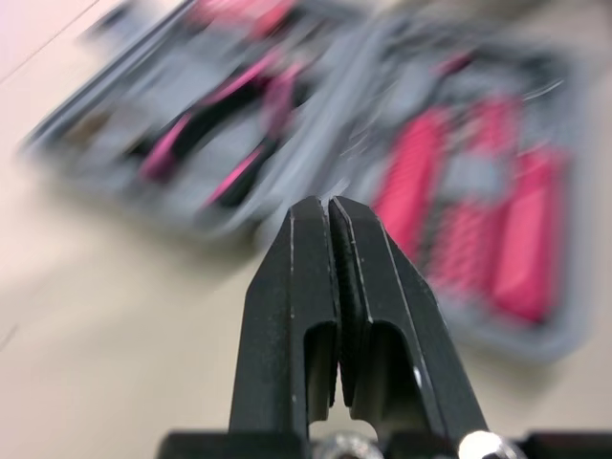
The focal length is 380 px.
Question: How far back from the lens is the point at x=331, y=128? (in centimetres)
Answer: 19.4

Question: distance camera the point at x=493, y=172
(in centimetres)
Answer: 18.9

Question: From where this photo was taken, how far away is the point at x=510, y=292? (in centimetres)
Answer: 14.9

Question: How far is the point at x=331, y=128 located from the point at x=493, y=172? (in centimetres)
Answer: 8.6

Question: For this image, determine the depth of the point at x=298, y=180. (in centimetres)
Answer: 17.6

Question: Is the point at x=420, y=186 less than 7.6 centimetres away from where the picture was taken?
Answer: no

